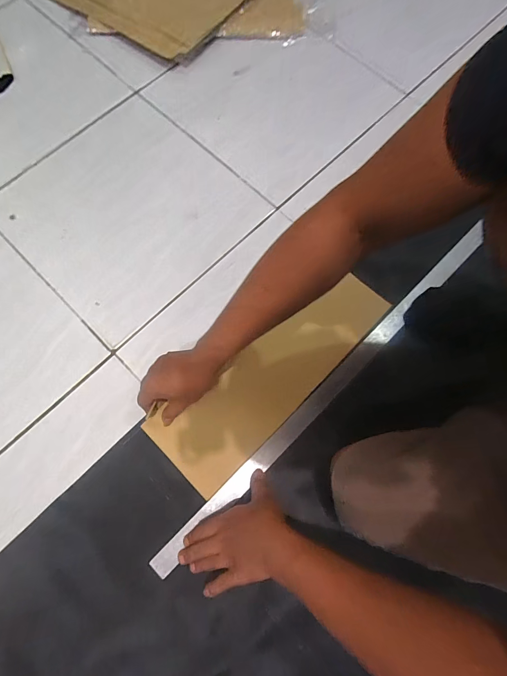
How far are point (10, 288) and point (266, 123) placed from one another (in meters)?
0.584

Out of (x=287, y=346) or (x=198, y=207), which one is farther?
(x=198, y=207)

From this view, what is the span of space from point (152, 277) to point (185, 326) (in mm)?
113

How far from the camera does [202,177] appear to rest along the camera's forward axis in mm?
618

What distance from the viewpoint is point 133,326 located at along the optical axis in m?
0.512

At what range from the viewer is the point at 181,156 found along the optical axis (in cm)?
62.5

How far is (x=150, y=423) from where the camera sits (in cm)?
45.9

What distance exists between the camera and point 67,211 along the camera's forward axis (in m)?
0.556

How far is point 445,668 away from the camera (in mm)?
196

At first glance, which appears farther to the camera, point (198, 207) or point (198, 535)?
point (198, 207)

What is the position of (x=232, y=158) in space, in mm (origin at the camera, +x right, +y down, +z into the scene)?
(-48, -342, 638)

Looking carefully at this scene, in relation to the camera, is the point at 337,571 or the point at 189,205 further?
the point at 189,205

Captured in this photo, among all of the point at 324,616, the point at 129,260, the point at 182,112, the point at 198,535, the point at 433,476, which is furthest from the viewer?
the point at 182,112

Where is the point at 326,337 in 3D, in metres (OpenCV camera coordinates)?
(0.114, 0.002, 0.537)

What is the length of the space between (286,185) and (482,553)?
62.2 cm

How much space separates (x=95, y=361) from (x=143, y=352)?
3.26 inches

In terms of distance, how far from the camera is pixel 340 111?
71.6 centimetres

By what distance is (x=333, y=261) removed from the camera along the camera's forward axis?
334 millimetres

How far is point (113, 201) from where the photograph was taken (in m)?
0.569

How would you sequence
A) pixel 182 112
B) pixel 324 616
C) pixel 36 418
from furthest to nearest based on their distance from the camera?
pixel 182 112 > pixel 36 418 > pixel 324 616

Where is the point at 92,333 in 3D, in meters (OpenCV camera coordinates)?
(-0.274, -0.007, 0.503)

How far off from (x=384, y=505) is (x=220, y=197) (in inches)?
22.08

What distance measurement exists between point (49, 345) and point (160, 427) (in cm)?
23.9
